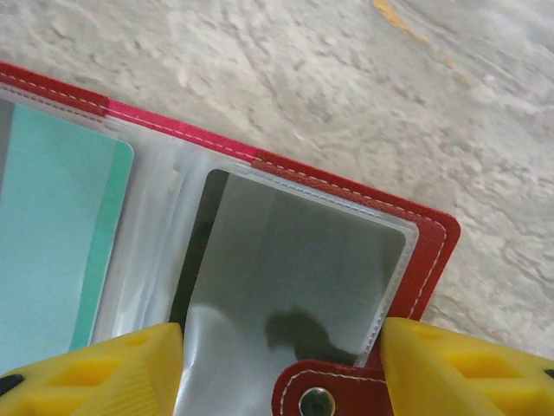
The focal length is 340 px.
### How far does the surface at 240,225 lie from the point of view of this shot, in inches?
3.6 in

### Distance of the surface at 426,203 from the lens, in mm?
91 mm

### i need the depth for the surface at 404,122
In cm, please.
8.8 cm

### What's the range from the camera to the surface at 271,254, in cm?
9.1 cm

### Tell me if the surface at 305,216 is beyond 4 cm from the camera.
Yes

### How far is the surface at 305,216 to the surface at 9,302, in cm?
9.6 cm

